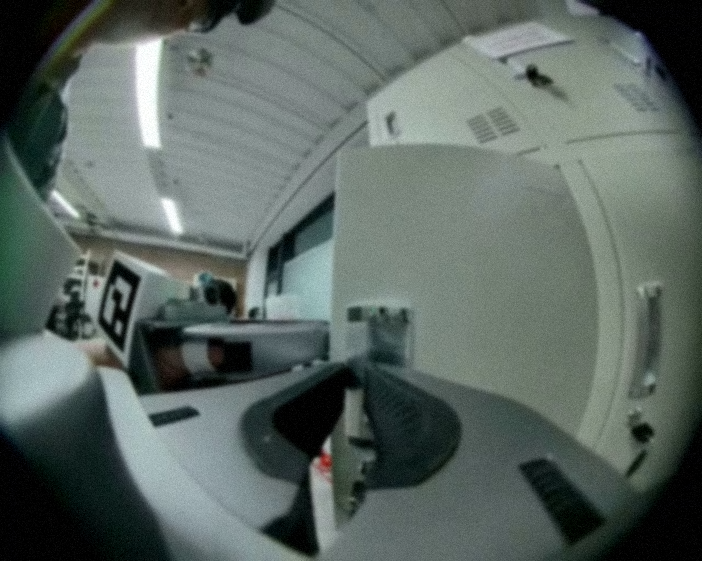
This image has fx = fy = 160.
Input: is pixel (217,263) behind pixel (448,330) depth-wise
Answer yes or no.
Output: yes
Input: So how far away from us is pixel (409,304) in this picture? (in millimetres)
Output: 109
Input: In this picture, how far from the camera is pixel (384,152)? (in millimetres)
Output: 126
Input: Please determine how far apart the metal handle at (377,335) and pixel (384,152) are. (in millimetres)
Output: 155
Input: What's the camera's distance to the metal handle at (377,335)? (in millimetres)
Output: 108
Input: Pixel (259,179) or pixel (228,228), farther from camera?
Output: pixel (228,228)
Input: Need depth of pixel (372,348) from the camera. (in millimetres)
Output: 107
